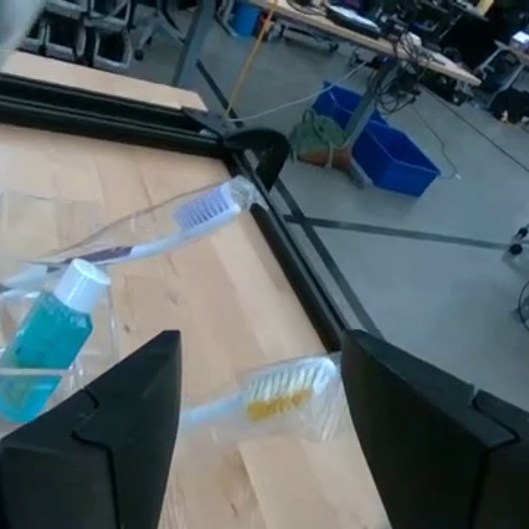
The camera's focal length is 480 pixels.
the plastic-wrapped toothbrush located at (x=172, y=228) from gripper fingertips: 12.4 centimeters
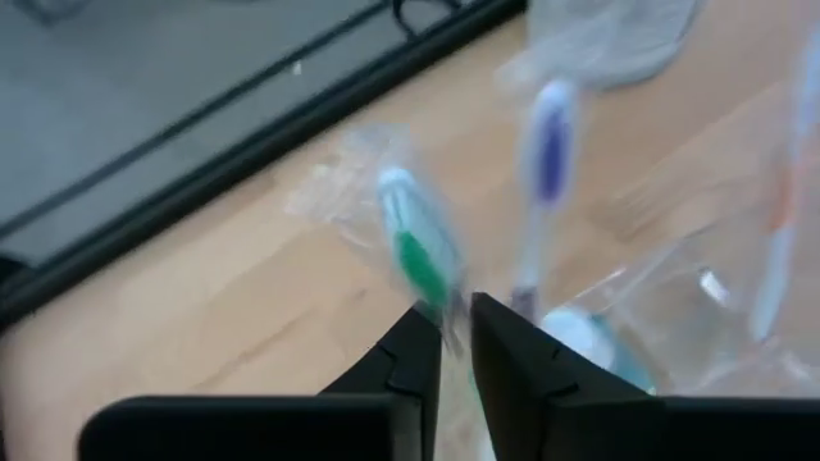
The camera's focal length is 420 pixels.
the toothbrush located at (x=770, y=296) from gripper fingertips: 20.7 centimeters
